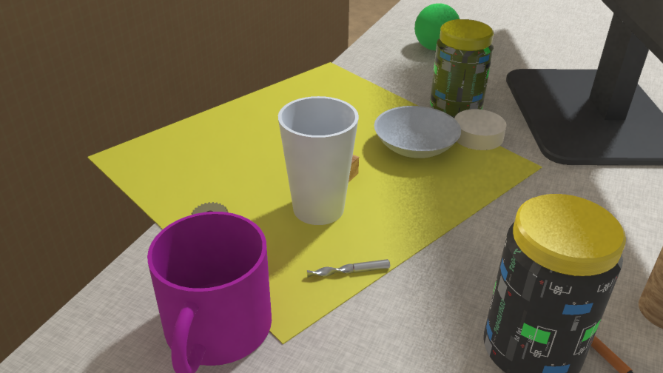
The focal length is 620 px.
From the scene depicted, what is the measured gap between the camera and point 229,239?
19.75 inches

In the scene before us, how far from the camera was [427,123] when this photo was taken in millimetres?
731

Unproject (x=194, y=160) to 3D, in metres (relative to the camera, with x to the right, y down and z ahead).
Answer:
(-0.150, -0.028, 0.685)

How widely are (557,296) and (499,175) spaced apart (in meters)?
0.285

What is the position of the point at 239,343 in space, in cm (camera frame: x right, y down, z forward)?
(-6.8, 11.7, 46.3)

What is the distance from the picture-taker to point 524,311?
0.420 metres

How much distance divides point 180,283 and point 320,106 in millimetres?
206

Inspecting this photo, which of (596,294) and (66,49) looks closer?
(596,294)

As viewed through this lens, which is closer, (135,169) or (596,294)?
(596,294)

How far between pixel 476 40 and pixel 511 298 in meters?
0.369

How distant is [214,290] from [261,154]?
29.4cm

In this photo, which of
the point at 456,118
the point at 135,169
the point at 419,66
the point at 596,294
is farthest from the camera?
the point at 419,66

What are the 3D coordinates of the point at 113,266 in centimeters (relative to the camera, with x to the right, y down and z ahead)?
(-19.4, 7.1, 55.5)

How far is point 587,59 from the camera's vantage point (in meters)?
0.903

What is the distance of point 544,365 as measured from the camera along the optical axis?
17.23 inches

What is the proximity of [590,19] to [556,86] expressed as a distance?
0.937 feet

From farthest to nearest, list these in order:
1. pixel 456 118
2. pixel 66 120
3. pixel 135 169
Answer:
pixel 66 120 → pixel 456 118 → pixel 135 169

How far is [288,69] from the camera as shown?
1556 mm

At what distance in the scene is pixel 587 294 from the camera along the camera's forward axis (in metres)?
0.395

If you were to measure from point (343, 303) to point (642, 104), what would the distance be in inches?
19.57

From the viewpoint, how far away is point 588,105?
2.541 feet

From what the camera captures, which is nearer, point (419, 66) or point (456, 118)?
point (456, 118)

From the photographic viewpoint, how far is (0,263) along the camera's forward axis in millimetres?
899
